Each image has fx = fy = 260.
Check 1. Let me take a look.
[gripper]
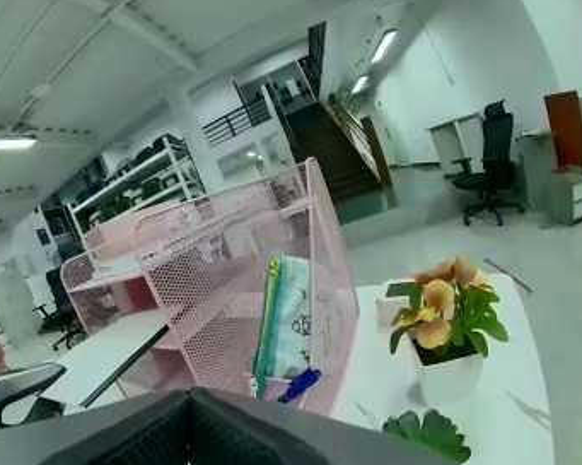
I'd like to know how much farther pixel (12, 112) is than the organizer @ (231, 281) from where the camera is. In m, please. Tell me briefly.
Roughly 1.24 m farther from the camera.
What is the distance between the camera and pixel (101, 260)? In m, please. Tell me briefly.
Roughly 0.36 m from the viewpoint.
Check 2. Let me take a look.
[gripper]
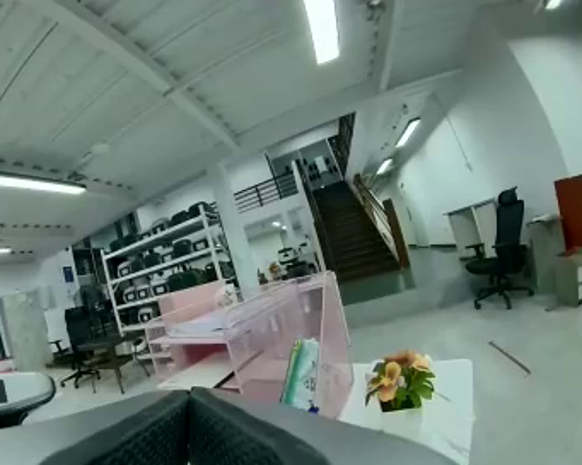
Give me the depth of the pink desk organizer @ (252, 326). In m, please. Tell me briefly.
I'd say 0.45 m.
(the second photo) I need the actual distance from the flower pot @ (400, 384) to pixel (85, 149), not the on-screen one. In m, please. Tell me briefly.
Looks like 3.33 m.
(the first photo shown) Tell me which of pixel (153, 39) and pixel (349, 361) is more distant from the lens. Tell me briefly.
Looks like pixel (153, 39).
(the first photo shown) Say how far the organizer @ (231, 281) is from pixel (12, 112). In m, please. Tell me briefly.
Best guess: 3.27 m.
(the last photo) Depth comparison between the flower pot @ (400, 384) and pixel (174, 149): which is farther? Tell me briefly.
Pixel (174, 149) sits farther back.
